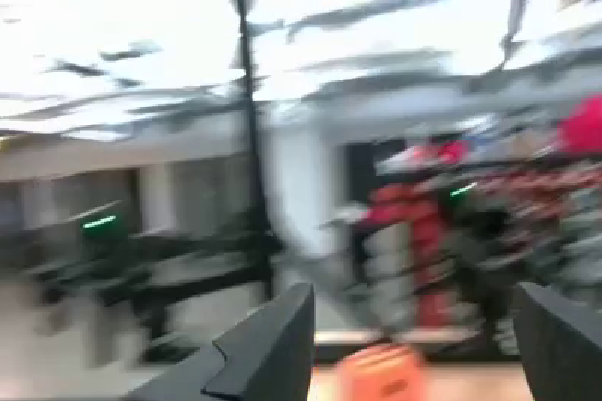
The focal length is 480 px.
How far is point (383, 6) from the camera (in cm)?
385.8
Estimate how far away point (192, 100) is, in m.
4.62
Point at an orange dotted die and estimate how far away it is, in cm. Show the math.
Position in the image: (382, 373)
Edge pixels: (340, 381), (423, 381)
Apparent size = 423 - 340 = 83 px
Real size ≈ 10.1 cm
Distance from the camera = focal length * real size / apparent size = 480 * 10.1 / 83 = 58.4 cm
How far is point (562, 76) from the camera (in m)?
4.38
